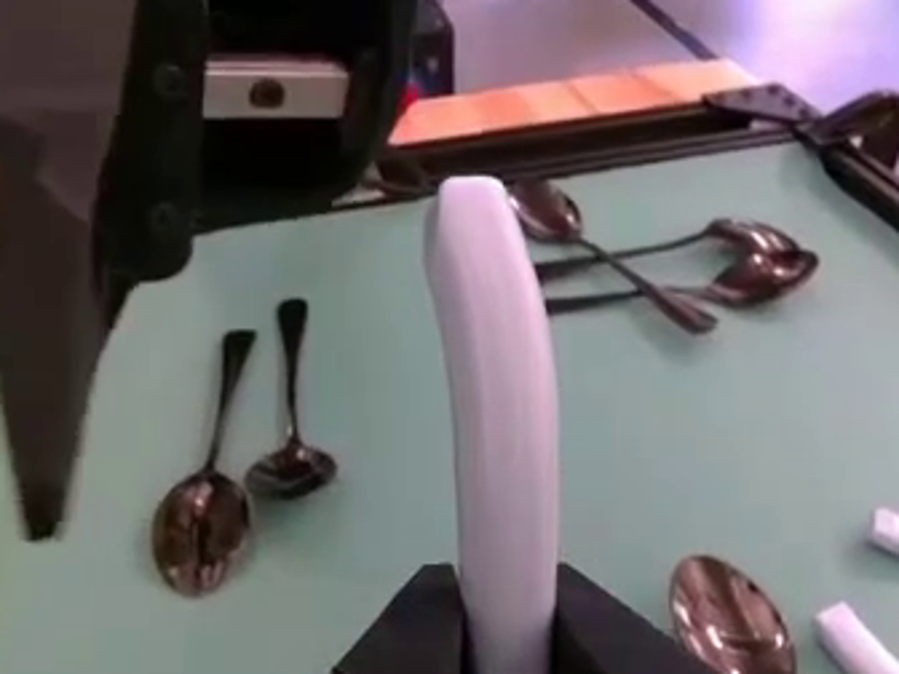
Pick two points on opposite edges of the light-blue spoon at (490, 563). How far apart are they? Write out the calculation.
True size ≈ 1.1 cm
Edges: (454, 566), (558, 558)
Size in pixels = √((558 - 454)² + (566 - 558)²) = 104 px
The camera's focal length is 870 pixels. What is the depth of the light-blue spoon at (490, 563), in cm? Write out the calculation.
Depth = focal length × true size / size in pixels = 870 × 1.1 / 104 = 9.2 cm
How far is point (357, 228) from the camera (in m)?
0.531
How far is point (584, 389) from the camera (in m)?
0.414
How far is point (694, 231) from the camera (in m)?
0.508
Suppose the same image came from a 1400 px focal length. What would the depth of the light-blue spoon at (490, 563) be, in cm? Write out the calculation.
Depth = focal length × true size / size in pixels = 1400 × 1.1 / 104 = 14.8 cm
